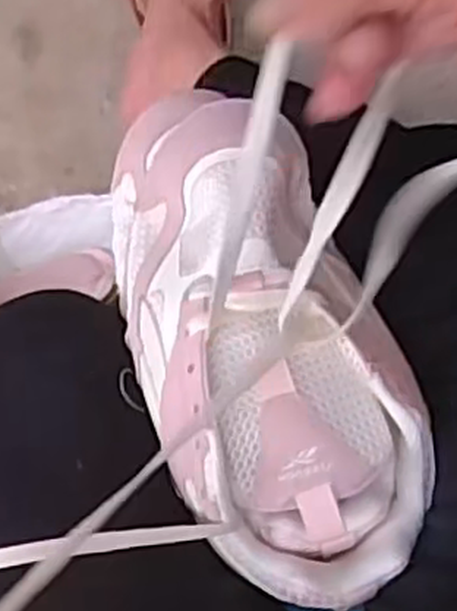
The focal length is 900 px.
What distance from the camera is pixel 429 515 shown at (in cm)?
39.7

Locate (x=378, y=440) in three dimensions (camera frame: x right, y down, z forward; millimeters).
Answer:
(63, 57, 376)

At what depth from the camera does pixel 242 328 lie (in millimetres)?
380

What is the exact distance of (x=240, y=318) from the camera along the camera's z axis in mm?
382

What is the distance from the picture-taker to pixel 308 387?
37.4 centimetres

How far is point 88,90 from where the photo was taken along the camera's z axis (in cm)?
84.9

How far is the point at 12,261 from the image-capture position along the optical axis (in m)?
0.736

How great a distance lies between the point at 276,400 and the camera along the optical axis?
37.1 cm

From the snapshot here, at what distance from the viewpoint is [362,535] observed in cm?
39.6

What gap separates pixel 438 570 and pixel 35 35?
644 millimetres

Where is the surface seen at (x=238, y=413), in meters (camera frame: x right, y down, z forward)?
(0.004, 0.045, 0.372)

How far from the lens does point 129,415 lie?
1.327ft

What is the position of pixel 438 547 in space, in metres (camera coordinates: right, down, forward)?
(0.093, 0.107, 0.391)
